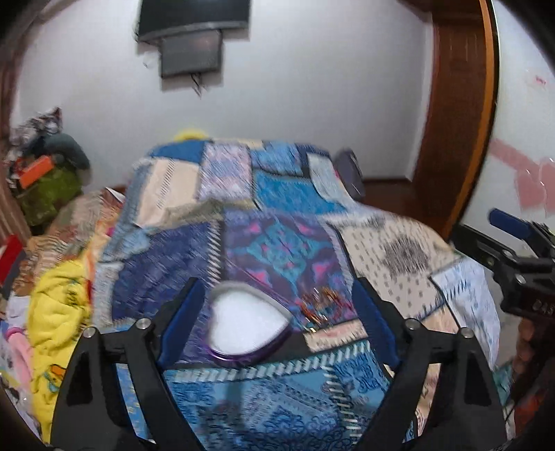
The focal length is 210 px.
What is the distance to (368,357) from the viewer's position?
0.200 meters

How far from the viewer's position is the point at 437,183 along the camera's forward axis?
160.6cm

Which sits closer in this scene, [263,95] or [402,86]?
[263,95]

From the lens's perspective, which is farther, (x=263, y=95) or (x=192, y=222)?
(x=263, y=95)

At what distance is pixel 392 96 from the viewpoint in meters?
1.463

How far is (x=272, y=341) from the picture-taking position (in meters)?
0.198

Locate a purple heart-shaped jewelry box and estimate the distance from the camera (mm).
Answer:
(245, 328), 209 mm

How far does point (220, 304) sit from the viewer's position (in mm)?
232

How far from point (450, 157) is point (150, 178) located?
216.5cm

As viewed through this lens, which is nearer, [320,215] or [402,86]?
[320,215]

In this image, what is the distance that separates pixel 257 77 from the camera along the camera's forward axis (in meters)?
1.182

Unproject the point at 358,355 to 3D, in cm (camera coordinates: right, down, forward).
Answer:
(9.3, 15.5, 20.3)

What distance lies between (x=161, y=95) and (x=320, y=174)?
117.9cm

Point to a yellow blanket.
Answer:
(59, 312)

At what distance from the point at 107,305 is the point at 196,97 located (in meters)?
1.355

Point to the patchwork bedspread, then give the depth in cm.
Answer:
(278,198), 64.9 cm

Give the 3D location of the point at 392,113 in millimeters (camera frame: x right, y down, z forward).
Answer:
(1051, -1012, 1568)

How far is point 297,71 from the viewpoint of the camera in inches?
47.81

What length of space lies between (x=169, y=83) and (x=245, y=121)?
60.9 cm

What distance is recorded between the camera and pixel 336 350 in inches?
8.40
